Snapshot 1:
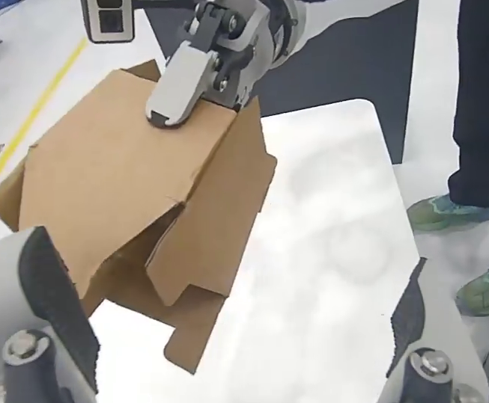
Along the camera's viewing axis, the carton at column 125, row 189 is one hundred sixty-eight millimetres out.
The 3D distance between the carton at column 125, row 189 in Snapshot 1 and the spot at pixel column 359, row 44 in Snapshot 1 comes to one thousand seventy-two millimetres.
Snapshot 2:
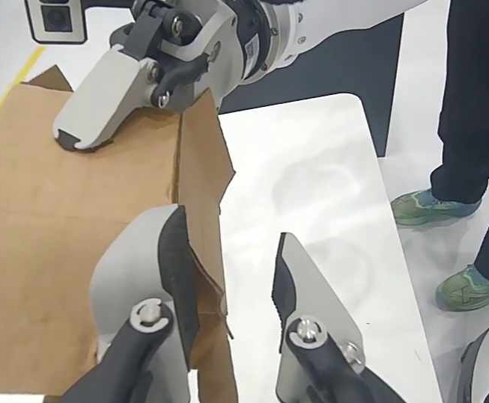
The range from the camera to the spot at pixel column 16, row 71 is two thousand six hundred sixty-six millimetres.
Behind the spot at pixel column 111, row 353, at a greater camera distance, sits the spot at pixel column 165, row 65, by one hundred twenty-three millimetres.
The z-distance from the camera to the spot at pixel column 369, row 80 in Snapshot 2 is one thousand one hundred fifty-eight millimetres.
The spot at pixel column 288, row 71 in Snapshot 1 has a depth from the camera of one thousand one hundred forty-one millimetres.
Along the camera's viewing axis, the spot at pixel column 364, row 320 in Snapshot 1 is three hundred eighty-two millimetres out.
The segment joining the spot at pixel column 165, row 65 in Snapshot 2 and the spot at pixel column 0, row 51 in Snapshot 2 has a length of three thousand six hundred sixty-three millimetres.
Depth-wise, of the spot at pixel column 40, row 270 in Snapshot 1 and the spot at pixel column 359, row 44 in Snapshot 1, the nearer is the spot at pixel column 40, row 270 in Snapshot 1.
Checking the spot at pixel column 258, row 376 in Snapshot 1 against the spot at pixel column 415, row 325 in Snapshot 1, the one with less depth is the spot at pixel column 415, row 325 in Snapshot 1.
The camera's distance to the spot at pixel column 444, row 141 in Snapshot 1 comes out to one thousand four hundred thirty-two millimetres.
